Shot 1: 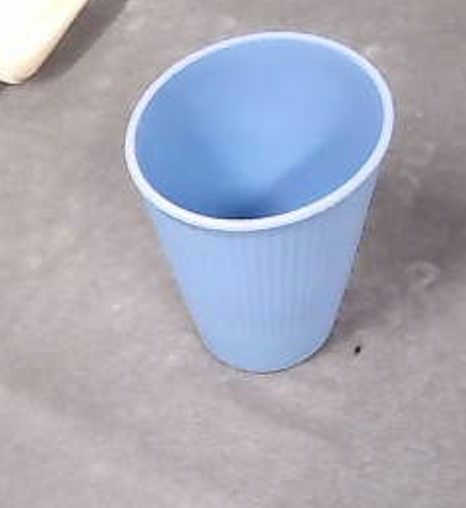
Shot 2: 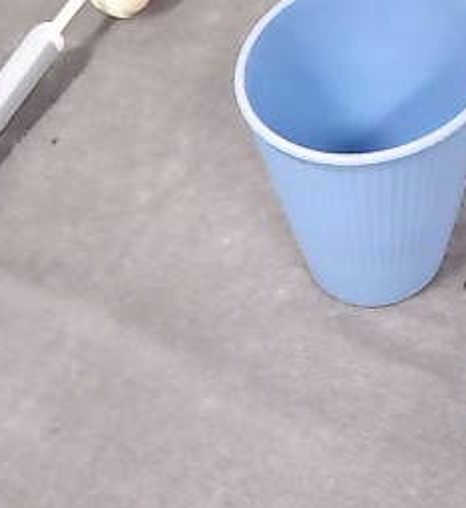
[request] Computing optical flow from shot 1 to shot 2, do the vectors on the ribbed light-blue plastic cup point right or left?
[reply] right
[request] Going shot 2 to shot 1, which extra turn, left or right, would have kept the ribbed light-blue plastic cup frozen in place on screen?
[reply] left
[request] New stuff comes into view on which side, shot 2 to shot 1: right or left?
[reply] right
